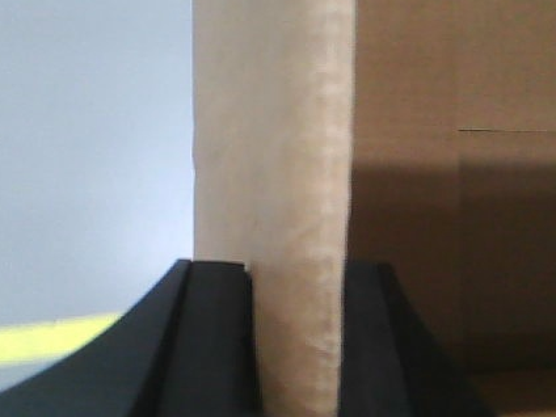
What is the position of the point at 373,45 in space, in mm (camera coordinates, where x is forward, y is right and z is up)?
(333, 50, 85)

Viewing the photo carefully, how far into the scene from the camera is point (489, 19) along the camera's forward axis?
1.130ft

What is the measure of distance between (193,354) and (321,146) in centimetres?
3.1

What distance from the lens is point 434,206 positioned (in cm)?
34.2

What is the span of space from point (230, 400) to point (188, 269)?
0.035 m

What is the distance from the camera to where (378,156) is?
1.101 feet

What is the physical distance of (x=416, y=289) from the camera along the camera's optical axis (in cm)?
34.6

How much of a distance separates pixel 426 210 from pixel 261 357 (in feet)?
0.865

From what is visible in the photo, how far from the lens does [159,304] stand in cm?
9.3

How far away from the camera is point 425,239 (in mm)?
343

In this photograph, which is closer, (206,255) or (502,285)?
(206,255)

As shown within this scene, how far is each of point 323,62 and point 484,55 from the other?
294 mm

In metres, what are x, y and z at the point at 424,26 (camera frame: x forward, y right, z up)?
(0.337, 0.077, 0.096)

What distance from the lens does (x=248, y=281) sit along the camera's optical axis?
10.4cm

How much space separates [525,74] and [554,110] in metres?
0.027

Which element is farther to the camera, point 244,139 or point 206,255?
point 206,255

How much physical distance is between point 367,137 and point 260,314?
0.250m

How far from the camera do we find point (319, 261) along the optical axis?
0.080 metres

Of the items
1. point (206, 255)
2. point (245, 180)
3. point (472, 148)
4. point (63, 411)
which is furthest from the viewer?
point (472, 148)

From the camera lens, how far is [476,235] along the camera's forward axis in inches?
13.76

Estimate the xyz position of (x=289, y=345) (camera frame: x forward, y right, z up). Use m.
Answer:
(0.084, 0.001, -0.017)

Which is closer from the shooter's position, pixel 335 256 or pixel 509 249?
pixel 335 256

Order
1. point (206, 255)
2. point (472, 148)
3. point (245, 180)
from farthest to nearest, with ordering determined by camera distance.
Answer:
1. point (472, 148)
2. point (206, 255)
3. point (245, 180)
